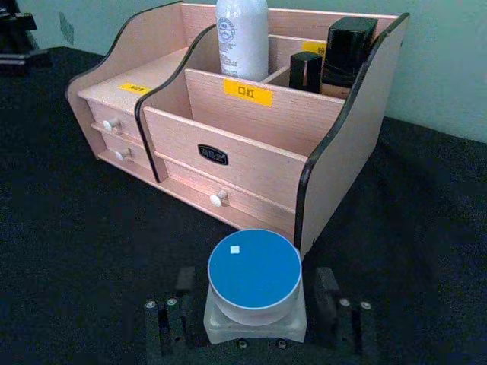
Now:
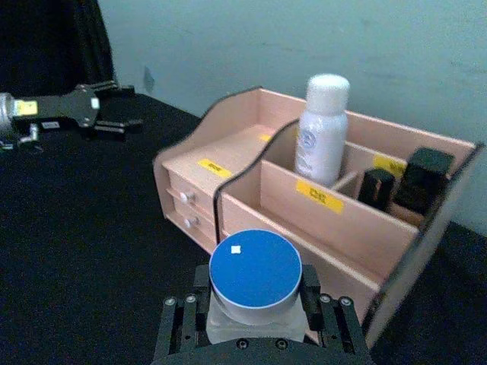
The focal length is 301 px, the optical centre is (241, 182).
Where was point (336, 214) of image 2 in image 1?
[268, 108]
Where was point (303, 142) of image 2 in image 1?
[222, 34]
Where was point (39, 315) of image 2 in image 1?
out of view
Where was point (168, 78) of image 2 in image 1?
[87, 21]
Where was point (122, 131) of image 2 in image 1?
[22, 63]
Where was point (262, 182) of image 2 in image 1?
[189, 93]
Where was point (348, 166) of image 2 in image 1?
[277, 61]
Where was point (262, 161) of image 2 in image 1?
[186, 70]
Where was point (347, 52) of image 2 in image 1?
out of view
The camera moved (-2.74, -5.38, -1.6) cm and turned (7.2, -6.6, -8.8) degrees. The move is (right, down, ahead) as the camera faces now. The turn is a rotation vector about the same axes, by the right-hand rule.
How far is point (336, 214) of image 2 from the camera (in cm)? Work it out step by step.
In image 1: (268, 108)
Lens distortion: small
Corrected for the turn = (268, 108) rotated by (-7.2, 6.6, 8.8) degrees = (311, 154)
Disparity in y = 154 - 214 = -60 px
Pixels from centre = 154 - 182 = -28 px
Depth = (focal length * move down - pixels from centre * move ahead) / disparity = (301 * (-5.38) - (-28) * (-1.6)) / (-60) = (-1619.38 - 44.8) / (-60) = -1664.18 / (-60) = 27.7 cm
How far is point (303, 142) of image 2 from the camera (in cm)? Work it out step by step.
In image 1: (222, 34)
Lens distortion: small
Corrected for the turn = (222, 34) rotated by (-7.2, 6.6, 8.8) degrees = (276, 79)
Disparity in y = 79 - 142 = -63 px
Pixels from centre = 79 - 182 = -103 px
Depth = (focal length * move down - pixels from centre * move ahead) / disparity = (301 * (-5.38) - (-103) * (-1.6)) / (-63) = (-1619.38 - 164.8) / (-63) = -1784.18 / (-63) = 28.3 cm
